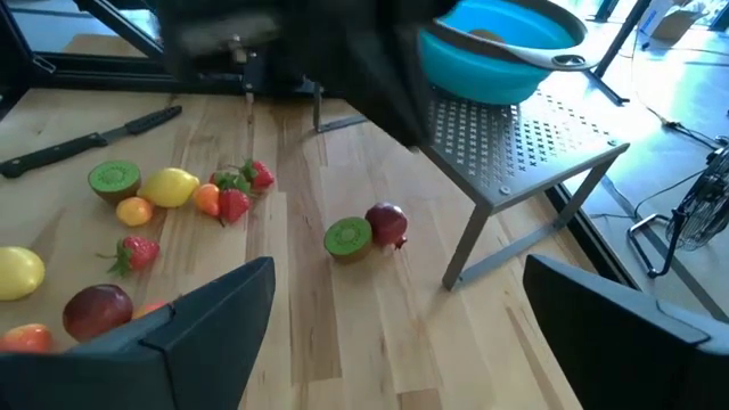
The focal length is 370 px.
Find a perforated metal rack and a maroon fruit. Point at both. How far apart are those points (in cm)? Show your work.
Perforated metal rack: pixel (513, 137), depth ≈ 36.5 cm
Maroon fruit: pixel (387, 222), depth ≈ 39.6 cm
Difference in the image plane ≈ 15.0 cm
Depth difference = 39.6 - 36.5 = 3.1 cm
Straight-line distance = √(difference in the image plane² + depth difference²) = √(15.0² + 3.1²) = 15.3 cm
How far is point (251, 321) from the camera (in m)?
0.09
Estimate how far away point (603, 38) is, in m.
3.17
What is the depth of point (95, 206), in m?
0.40
